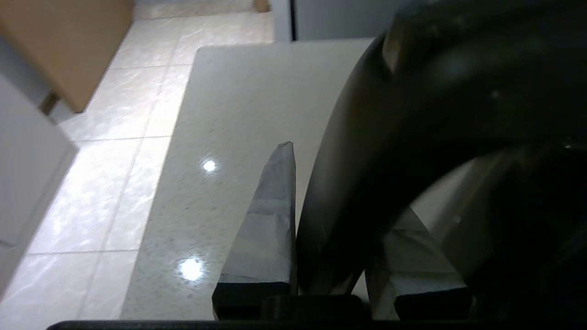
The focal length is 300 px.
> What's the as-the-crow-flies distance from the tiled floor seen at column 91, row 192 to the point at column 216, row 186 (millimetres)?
They're about 1060 millimetres apart.
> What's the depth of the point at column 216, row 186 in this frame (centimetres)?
31.6 centimetres from the camera.
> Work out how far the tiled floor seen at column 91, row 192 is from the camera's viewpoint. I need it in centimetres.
It's 112.2 centimetres away.
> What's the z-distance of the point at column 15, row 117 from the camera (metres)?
1.028 metres from the camera.
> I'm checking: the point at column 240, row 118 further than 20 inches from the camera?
No
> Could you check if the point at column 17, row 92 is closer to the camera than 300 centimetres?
Yes
